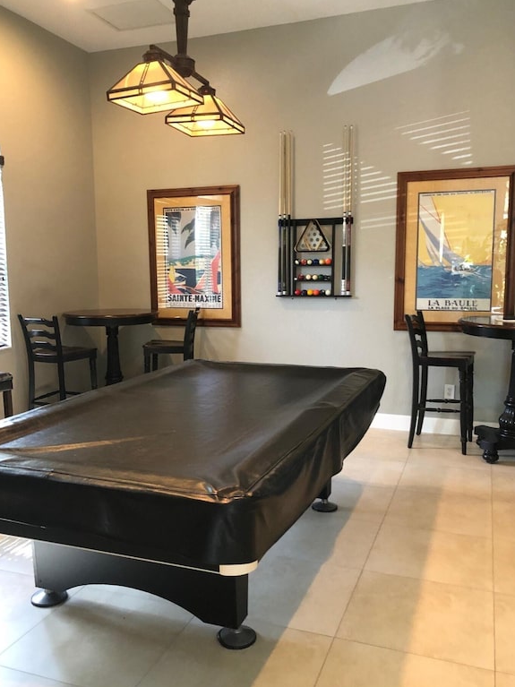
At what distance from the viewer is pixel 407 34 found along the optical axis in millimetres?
4505

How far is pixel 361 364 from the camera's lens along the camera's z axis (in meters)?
4.88

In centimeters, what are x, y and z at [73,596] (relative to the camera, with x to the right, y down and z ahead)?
(-73, 101, 238)

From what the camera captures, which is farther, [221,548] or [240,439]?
[240,439]

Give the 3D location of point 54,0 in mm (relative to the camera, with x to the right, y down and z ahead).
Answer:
(-1465, -2471, 4337)

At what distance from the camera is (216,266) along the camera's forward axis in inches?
205

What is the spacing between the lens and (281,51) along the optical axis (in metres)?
4.82

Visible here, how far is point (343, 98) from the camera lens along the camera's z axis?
471 cm

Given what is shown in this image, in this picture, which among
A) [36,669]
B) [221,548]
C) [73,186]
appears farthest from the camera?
[73,186]

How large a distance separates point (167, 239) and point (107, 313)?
3.14ft

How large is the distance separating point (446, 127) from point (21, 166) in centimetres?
325

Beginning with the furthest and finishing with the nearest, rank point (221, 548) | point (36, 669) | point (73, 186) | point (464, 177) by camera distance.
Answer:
1. point (73, 186)
2. point (464, 177)
3. point (36, 669)
4. point (221, 548)

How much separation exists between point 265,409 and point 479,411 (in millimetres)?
2778

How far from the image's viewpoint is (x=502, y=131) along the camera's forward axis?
14.3 ft

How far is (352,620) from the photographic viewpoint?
222 cm

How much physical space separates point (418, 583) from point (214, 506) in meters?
1.39

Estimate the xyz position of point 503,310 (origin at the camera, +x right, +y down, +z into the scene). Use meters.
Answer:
(1.84, -0.25, 4.48)

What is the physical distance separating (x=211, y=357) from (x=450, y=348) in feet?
6.61

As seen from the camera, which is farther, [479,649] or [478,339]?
[478,339]

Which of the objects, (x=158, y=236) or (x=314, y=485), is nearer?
(x=314, y=485)

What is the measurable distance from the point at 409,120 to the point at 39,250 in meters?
3.09

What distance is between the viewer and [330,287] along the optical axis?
4860 mm

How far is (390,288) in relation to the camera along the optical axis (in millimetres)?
4752
